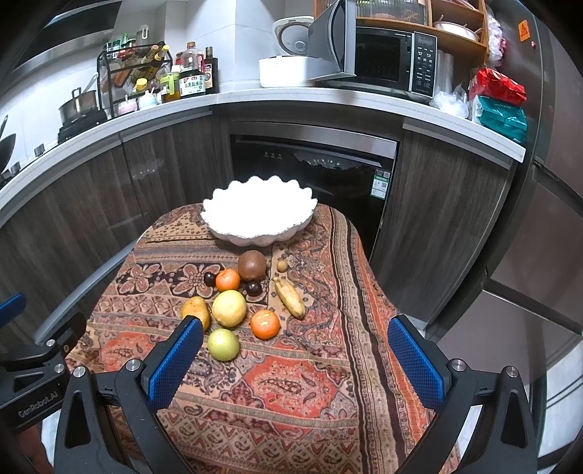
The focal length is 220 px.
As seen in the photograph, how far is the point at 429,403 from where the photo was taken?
0.189 feet

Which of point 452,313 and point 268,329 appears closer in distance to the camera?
point 268,329

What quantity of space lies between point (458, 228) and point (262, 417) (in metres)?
0.653

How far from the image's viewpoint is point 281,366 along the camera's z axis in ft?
0.984

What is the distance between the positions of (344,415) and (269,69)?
3.696 feet

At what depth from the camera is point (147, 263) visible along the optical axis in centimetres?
45.8

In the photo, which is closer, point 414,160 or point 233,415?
point 233,415

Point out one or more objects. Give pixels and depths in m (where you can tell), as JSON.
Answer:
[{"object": "patterned cloth", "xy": [292, 394], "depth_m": 0.265}, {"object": "green apple", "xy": [223, 344], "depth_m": 0.287}, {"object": "mango", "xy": [196, 311]}, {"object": "white scalloped bowl", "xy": [234, 232]}, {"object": "yellow citrus", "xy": [229, 308], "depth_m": 0.329}, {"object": "brown round fruit", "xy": [253, 265], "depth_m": 0.410}]

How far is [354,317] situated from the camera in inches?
14.43

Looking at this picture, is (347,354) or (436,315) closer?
(347,354)

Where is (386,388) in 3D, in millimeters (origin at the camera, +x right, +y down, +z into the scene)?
(124, 186, 244)

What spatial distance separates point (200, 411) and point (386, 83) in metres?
0.978

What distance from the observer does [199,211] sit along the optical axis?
636 millimetres

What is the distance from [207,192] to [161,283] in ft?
1.685

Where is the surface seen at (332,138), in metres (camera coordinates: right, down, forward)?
(0.108, -0.321, 0.576)

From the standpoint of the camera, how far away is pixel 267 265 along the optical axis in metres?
0.467

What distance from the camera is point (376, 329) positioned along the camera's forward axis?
34.3 centimetres

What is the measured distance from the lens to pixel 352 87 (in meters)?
0.644
